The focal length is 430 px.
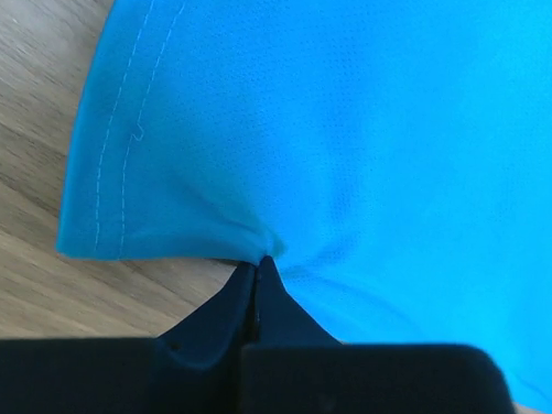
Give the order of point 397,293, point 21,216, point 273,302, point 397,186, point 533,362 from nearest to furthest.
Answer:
point 273,302 → point 21,216 → point 397,186 → point 397,293 → point 533,362

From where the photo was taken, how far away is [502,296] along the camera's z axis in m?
0.192

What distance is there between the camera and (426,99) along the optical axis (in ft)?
0.432

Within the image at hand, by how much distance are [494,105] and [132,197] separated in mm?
117

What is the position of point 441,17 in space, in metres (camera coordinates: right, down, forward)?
(0.045, -0.052, 0.118)

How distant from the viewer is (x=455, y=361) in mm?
33

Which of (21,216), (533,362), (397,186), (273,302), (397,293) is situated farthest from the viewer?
(533,362)

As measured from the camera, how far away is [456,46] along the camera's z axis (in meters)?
0.125

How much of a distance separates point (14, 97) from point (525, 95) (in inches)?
5.88

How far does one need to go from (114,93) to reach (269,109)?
4.2 cm

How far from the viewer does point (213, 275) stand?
0.500ft

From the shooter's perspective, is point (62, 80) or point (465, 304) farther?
point (465, 304)

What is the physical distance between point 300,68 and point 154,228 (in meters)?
0.066

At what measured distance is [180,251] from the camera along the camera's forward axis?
14.4 centimetres

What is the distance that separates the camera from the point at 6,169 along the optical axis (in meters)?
0.117

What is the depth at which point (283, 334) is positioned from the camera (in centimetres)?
8.3

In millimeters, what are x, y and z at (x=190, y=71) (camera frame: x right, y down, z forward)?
(-23, -36, 114)

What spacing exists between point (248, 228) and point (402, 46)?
73 millimetres

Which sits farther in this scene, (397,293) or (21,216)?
(397,293)

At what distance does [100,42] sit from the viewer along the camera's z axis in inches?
4.11

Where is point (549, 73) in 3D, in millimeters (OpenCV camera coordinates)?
(86, -42, 136)

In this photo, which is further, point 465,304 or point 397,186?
point 465,304

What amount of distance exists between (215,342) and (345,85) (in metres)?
0.081
